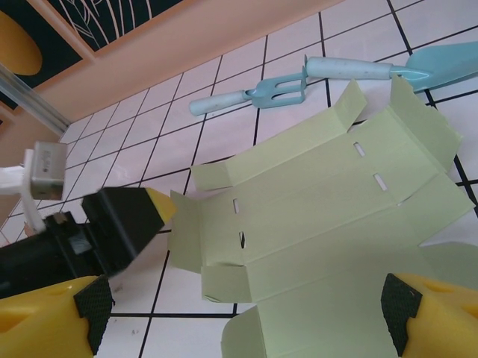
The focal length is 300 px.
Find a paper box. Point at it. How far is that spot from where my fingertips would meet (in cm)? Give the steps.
Where the fingertips would meet: at (245, 290), depth ≈ 9.3 cm
Paper box: at (327, 209), depth ≈ 28.1 cm
Forward = object depth − fingertip depth = 28.1 − 9.3 = 18.8 cm
Right of the fingertips ≈ 8.2 cm
Down from the fingertips ≈ -0.9 cm
Straight-line distance = √(forward² + right² + down²) = √(18.8² + 8.2² + (-0.9)²) = 20.5 cm
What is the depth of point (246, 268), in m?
0.286
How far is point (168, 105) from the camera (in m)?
0.584
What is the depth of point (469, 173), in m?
0.237
